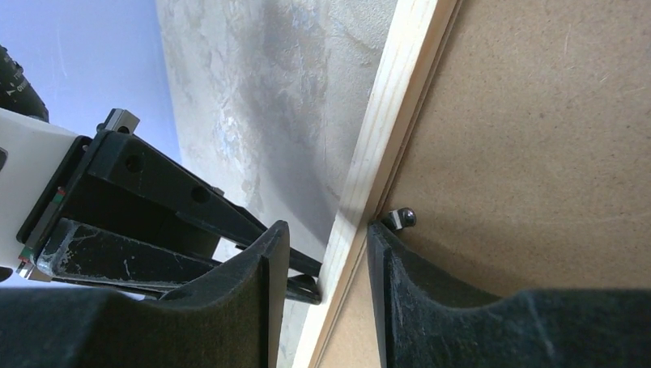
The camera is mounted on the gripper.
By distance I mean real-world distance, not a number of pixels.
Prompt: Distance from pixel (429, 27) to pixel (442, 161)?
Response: ~4.1 centimetres.

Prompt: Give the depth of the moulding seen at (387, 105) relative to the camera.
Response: ~11.8 centimetres.

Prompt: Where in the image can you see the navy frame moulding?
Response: Navy frame moulding not found.

